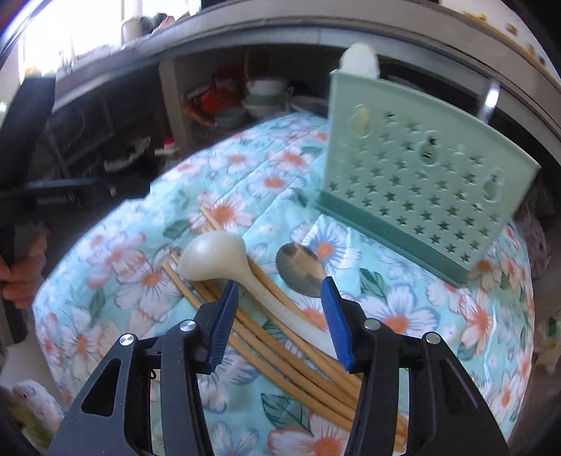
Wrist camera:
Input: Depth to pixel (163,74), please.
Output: About 57.5 cm
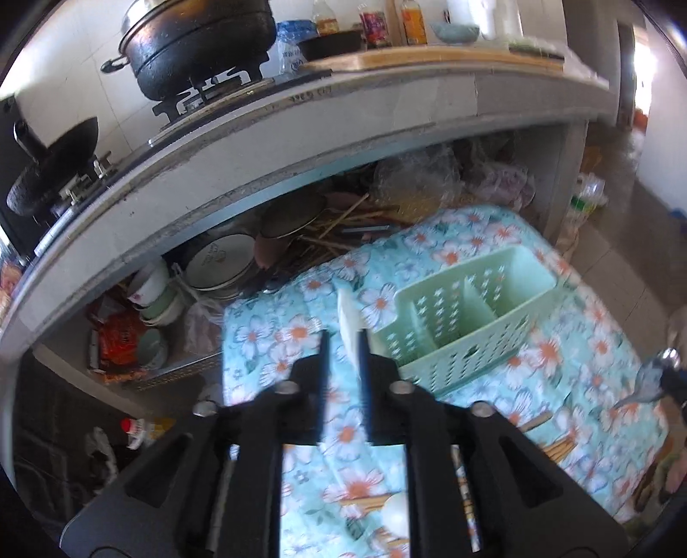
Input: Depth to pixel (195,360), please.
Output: About 52.1 cm
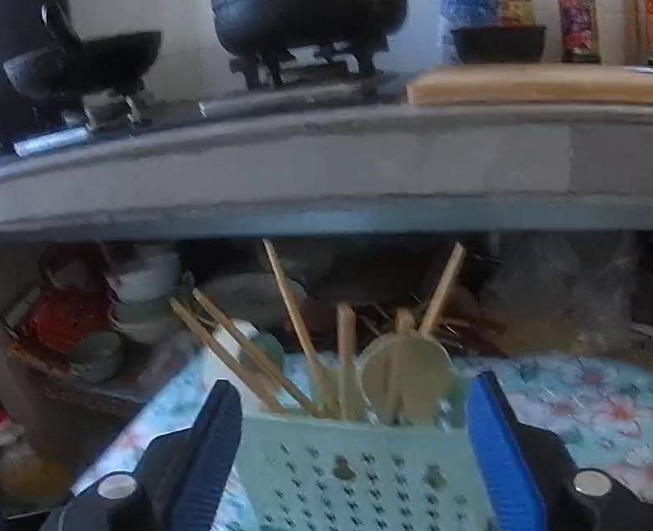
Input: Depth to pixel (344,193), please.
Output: About 42.1 cm
